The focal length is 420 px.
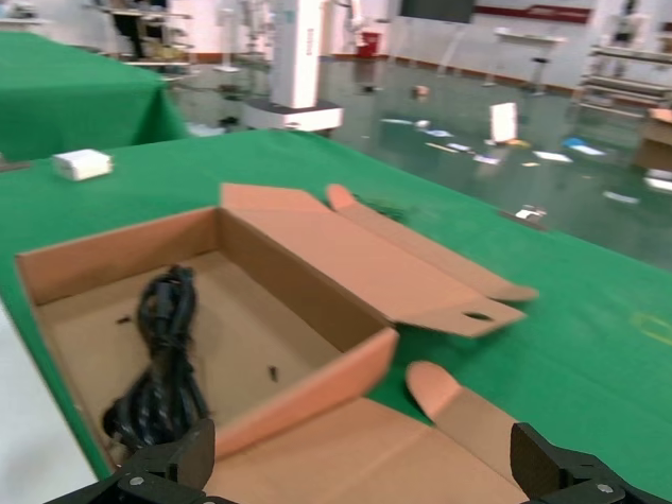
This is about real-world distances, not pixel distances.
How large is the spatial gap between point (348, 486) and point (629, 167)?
14.310 feet

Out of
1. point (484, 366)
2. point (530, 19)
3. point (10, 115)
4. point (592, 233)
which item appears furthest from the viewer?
point (530, 19)

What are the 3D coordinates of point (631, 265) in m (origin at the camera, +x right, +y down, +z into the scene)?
(0.376, 0.018, 0.522)

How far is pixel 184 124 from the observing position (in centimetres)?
118.8

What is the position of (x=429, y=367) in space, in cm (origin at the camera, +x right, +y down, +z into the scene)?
(7.3, 9.1, 32.5)

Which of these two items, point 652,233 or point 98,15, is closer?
point 652,233

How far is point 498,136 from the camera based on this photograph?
3.886 meters

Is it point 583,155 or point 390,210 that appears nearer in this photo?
point 390,210

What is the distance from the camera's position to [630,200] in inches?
118.14

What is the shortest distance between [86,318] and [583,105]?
647.2cm

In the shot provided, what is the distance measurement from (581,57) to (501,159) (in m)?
3.199

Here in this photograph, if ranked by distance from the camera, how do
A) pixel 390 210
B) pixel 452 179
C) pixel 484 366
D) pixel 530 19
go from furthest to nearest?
pixel 530 19, pixel 452 179, pixel 390 210, pixel 484 366

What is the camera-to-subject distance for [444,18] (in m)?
6.346

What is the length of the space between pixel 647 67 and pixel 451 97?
2.379 m

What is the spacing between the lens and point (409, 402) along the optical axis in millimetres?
299

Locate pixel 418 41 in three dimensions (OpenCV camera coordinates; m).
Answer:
(1.358, -3.446, 6.787)

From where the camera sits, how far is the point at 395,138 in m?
3.824

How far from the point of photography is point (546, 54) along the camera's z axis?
571.6 cm

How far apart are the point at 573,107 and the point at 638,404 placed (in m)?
6.262

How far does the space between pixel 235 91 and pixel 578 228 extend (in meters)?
3.985

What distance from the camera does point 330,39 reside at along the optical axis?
6886mm

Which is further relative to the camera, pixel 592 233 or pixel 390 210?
pixel 592 233

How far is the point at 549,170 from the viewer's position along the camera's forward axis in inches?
135.13
